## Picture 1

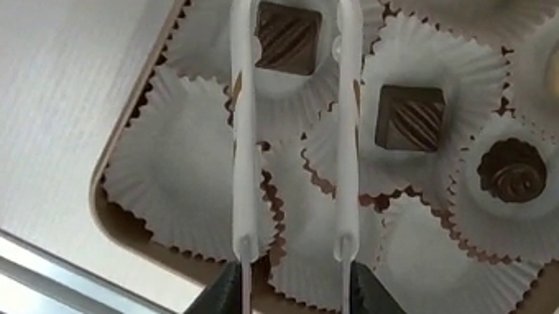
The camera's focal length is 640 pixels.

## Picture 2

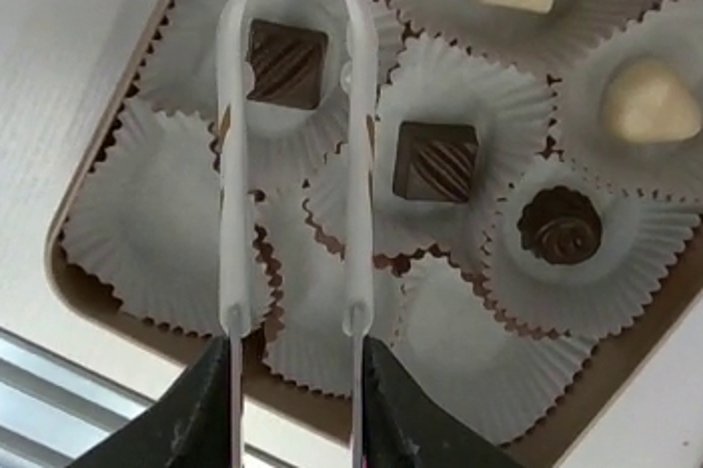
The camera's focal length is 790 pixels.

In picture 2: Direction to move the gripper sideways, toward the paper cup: left.
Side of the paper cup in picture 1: left.
